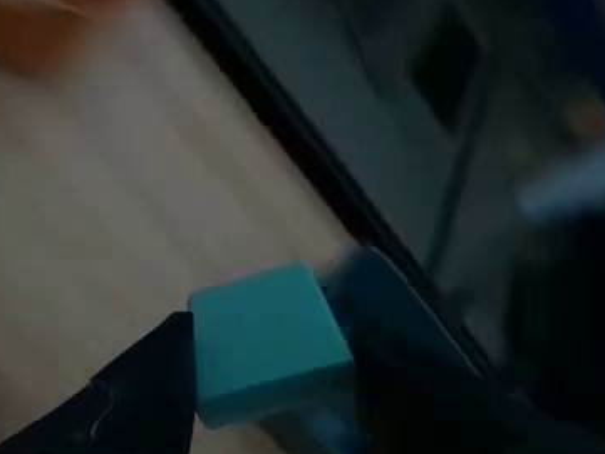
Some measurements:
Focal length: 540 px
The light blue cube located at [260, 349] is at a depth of 102 mm.
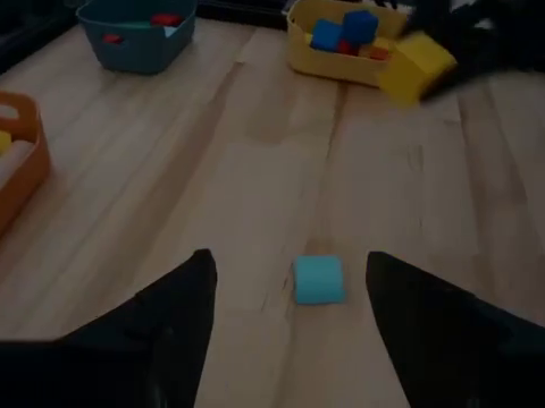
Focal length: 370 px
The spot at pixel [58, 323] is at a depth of 225 mm.
